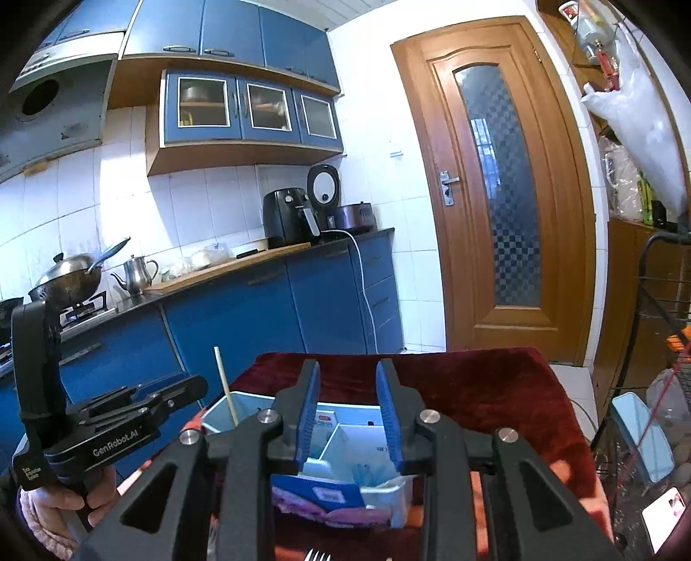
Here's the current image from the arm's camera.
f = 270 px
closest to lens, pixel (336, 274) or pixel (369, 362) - pixel (369, 362)
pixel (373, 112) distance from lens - 126.7 centimeters
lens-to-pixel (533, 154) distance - 86.4 centimeters
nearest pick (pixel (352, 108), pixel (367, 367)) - pixel (367, 367)
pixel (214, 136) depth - 83.1 centimeters
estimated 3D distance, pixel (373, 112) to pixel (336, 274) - 101.8 centimeters
